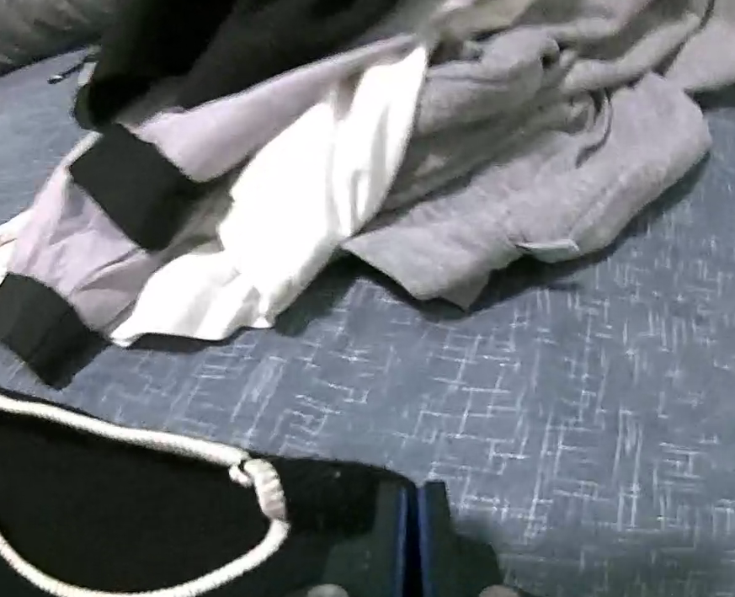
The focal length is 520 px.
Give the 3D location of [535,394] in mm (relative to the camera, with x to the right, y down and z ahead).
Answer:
(62, 35, 183)

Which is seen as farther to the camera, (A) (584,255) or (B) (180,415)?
(A) (584,255)

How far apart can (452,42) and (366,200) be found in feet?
0.316

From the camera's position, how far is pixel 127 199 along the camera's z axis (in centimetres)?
21.3

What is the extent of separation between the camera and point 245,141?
8.13 inches

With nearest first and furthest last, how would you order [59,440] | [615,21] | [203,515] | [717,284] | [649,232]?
[203,515]
[59,440]
[717,284]
[649,232]
[615,21]

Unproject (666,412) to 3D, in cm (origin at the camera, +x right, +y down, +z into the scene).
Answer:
(11.4, 4.1, 17.0)

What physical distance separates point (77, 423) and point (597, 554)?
197 mm

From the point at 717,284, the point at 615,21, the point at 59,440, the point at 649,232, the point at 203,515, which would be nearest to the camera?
the point at 203,515

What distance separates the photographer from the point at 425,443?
17.5 cm

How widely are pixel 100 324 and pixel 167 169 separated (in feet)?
0.250

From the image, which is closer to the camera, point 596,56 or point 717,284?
point 717,284

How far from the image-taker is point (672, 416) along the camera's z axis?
16.9cm

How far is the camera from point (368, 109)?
214 millimetres

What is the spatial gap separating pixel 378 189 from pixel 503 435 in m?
0.113

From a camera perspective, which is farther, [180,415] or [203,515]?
[180,415]

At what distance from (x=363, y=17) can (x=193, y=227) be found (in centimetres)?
11.9

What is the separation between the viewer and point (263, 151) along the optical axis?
0.696 feet

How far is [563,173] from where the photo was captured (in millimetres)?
210

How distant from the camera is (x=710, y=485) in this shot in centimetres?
14.8

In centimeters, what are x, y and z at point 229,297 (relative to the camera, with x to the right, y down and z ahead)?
(-5.7, -0.1, 20.8)

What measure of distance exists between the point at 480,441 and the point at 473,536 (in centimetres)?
3.5

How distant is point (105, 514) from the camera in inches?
6.18
